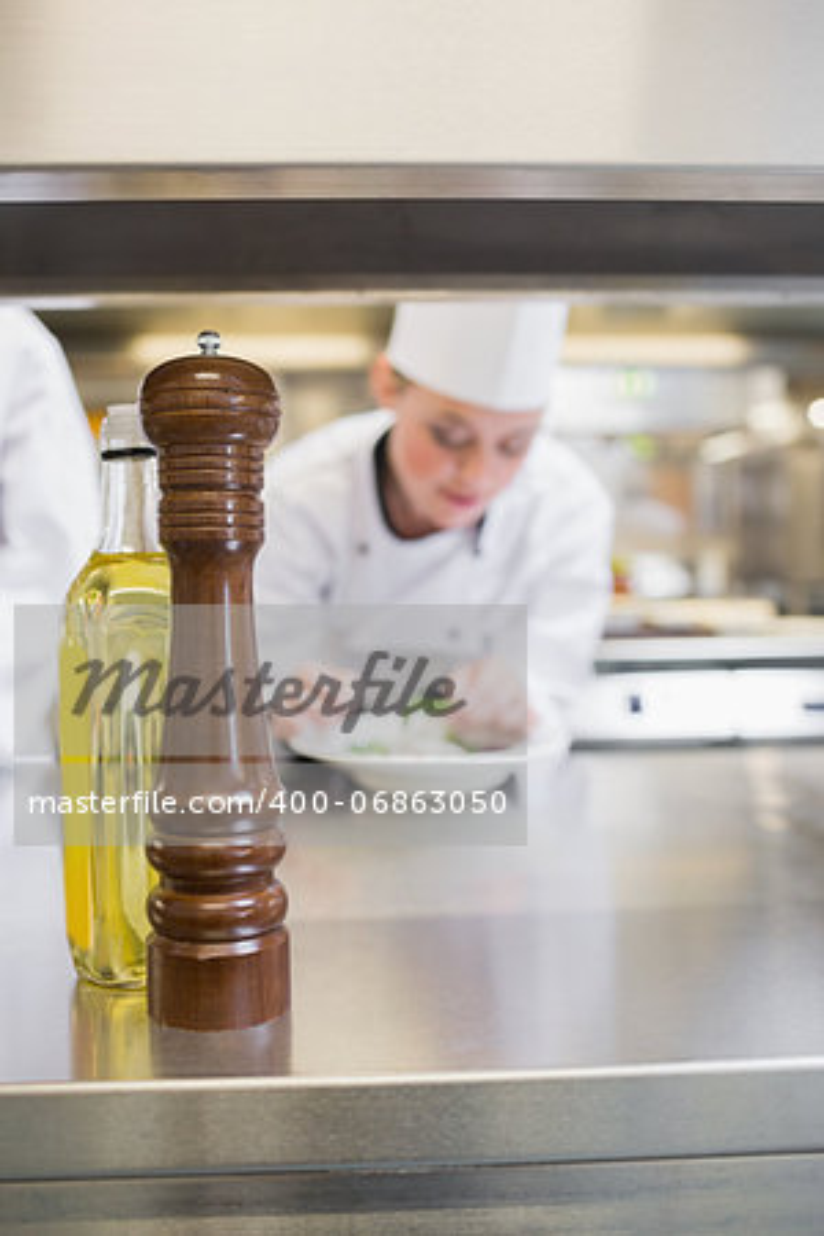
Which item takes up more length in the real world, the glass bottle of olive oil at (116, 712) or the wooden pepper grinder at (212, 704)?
wooden pepper grinder
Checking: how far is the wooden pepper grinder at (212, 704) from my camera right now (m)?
0.88
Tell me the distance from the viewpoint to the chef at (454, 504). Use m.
2.02
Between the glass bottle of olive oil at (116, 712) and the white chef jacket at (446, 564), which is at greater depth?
white chef jacket
